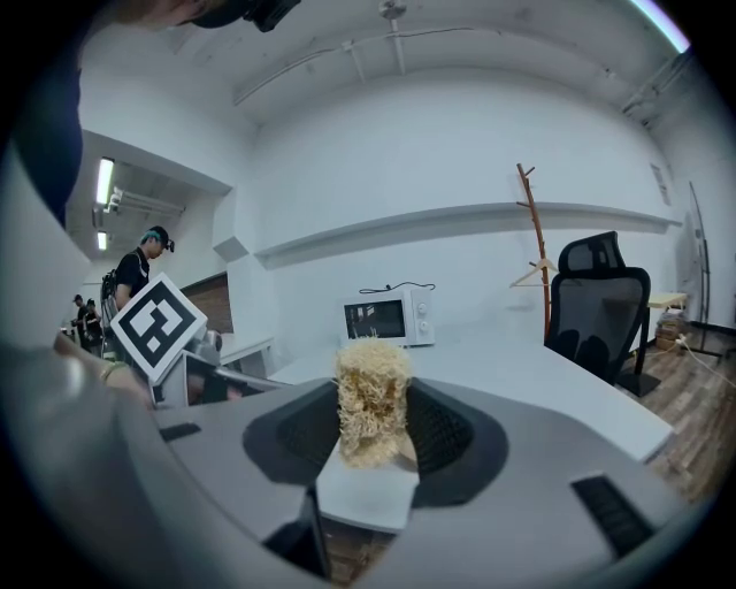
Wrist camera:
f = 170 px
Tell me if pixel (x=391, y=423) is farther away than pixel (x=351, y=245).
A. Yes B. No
B. No
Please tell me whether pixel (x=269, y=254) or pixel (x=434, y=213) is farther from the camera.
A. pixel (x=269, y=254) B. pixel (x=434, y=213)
A. pixel (x=269, y=254)
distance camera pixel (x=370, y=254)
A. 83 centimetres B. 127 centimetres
B. 127 centimetres
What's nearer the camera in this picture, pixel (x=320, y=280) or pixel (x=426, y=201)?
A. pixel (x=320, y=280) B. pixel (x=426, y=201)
B. pixel (x=426, y=201)
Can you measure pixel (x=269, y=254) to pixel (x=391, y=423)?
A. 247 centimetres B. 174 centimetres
B. 174 centimetres
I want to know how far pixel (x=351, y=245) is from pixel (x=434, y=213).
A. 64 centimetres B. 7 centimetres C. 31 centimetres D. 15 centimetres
A. 64 centimetres
